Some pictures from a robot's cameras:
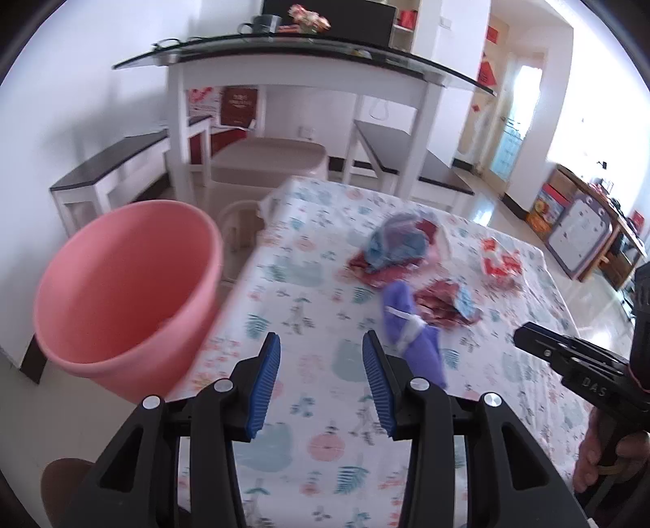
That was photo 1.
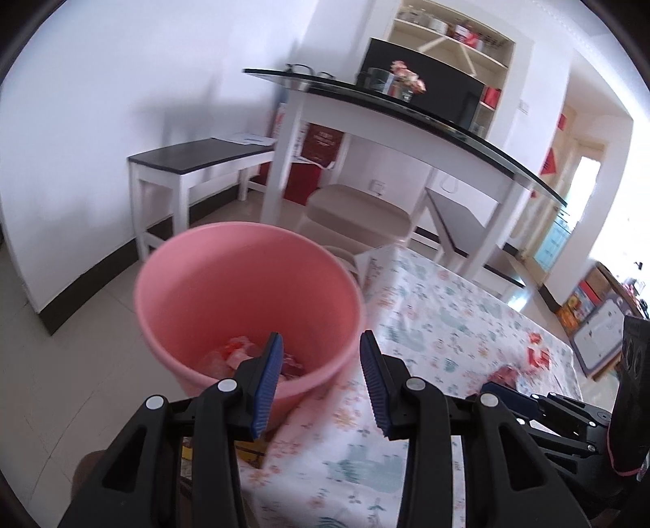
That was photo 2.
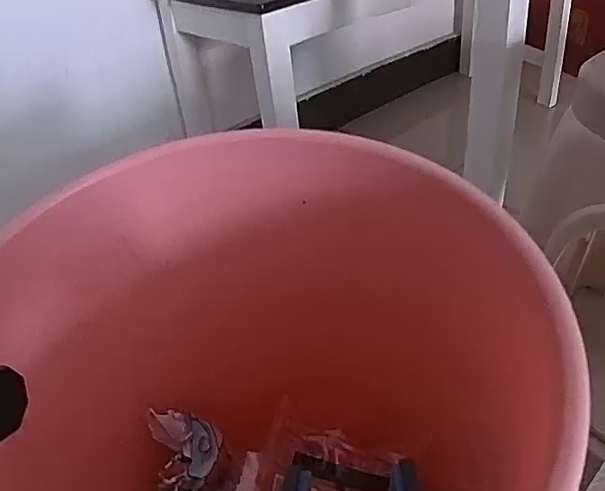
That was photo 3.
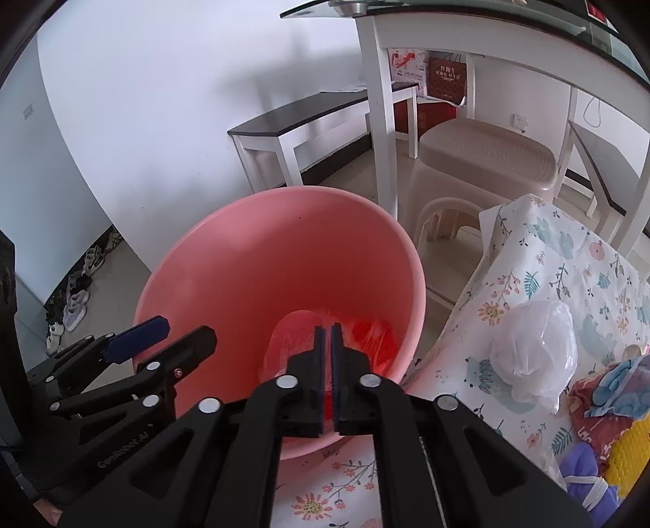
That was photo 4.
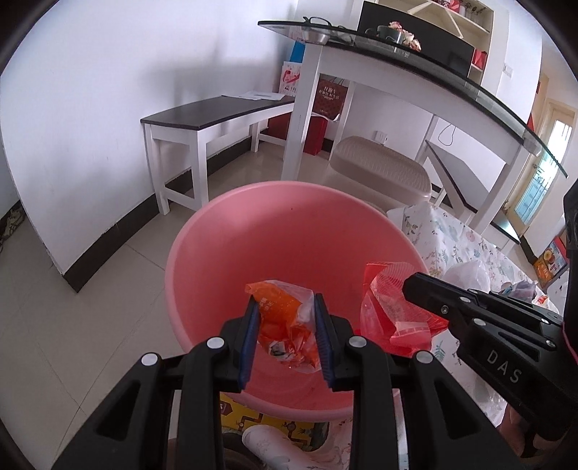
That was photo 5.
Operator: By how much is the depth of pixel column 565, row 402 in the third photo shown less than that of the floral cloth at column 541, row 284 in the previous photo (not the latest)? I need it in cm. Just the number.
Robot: 3.0
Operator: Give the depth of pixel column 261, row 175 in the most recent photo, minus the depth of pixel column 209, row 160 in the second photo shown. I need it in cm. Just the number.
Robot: 58.6
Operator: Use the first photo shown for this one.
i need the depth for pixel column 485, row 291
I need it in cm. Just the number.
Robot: 28.1
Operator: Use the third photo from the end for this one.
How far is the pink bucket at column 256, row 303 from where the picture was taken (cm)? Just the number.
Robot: 27.0
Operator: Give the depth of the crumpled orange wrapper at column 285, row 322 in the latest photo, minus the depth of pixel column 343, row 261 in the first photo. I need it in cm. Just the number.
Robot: -16.6
